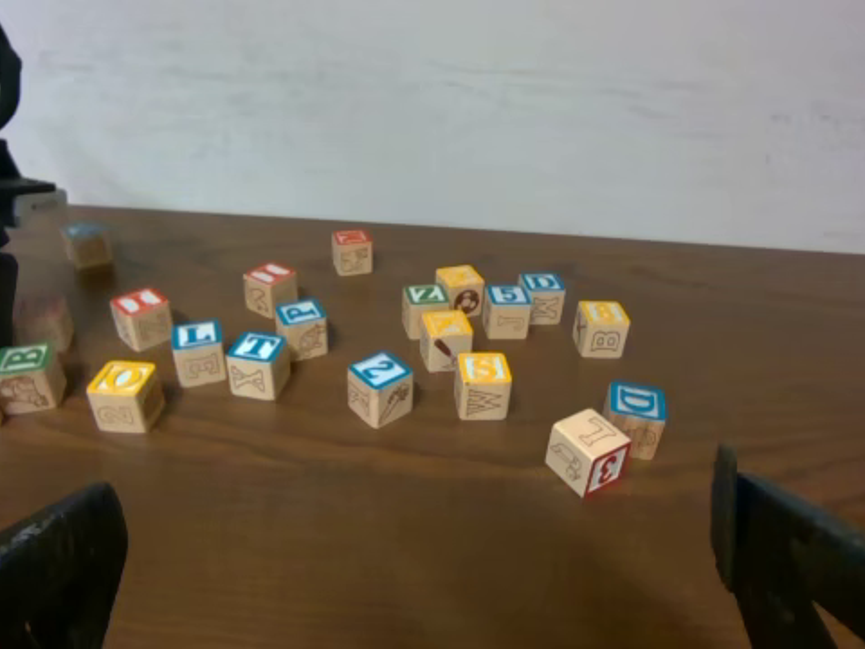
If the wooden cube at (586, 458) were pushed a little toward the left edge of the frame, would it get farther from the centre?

No.

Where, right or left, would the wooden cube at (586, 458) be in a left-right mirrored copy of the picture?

Left.

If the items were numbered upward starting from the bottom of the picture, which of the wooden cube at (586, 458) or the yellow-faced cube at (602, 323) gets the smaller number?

The wooden cube.

